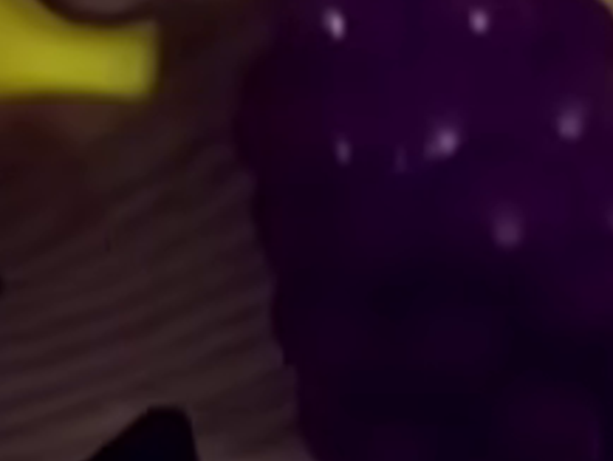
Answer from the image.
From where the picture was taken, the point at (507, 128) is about 15 centimeters away.
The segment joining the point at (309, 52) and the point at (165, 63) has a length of 5 centimeters.
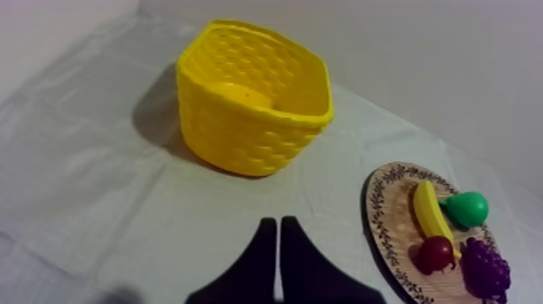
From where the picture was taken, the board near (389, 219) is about 43 centimeters away.
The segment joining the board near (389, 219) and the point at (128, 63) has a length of 51 centimeters.
